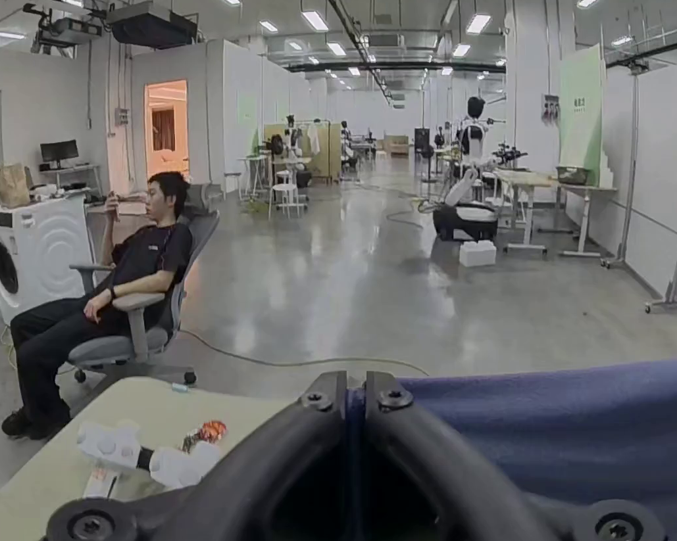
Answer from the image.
(1) Could you figure out which of the spot at pixel x=666, y=330 and the spot at pixel x=266, y=207 is farther away? Reply in plain English.
Solution: As for the spot at pixel x=666, y=330 and the spot at pixel x=266, y=207, the farther away is the spot at pixel x=266, y=207.
(2) whats closer to the camera the spot at pixel x=536, y=179 or the spot at pixel x=531, y=353
Reply in plain English.
Solution: Of the spot at pixel x=536, y=179 and the spot at pixel x=531, y=353, the one in front from the camera's view is the spot at pixel x=531, y=353.
(3) distance the spot at pixel x=531, y=353 and the spot at pixel x=666, y=330
Reply in plain English.
Solution: The vector from the spot at pixel x=531, y=353 to the spot at pixel x=666, y=330 has a length of 1.05 m.
(4) From this vantage point, how far off is the spot at pixel x=290, y=98? Reply in plain English.
Solution: The spot at pixel x=290, y=98 is at a depth of 6.55 m.
(5) What's the distance to the spot at pixel x=434, y=256 from the camera position? Reply in plain English.
Solution: In this image, the depth of the spot at pixel x=434, y=256 is roughly 3.56 m.
(6) The spot at pixel x=611, y=165 — depth? Reply in plain English.
Solution: In this image, the depth of the spot at pixel x=611, y=165 is roughly 2.95 m.
